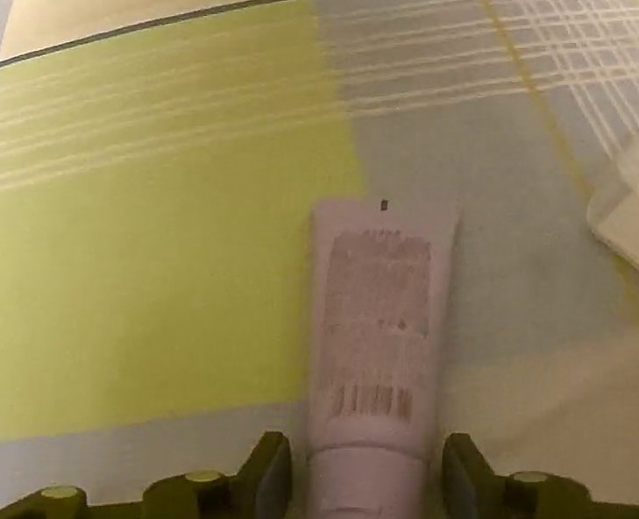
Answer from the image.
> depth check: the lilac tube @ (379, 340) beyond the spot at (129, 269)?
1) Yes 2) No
2)
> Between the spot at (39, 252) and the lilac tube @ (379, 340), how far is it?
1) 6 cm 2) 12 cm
2)
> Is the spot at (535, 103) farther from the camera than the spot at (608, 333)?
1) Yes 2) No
1)
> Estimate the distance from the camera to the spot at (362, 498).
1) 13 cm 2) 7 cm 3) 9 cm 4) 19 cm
1)
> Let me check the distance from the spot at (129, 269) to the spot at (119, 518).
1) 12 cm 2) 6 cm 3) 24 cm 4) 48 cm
1)
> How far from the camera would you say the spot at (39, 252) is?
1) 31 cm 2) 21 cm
2)
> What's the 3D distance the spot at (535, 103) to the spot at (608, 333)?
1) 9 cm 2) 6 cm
1)
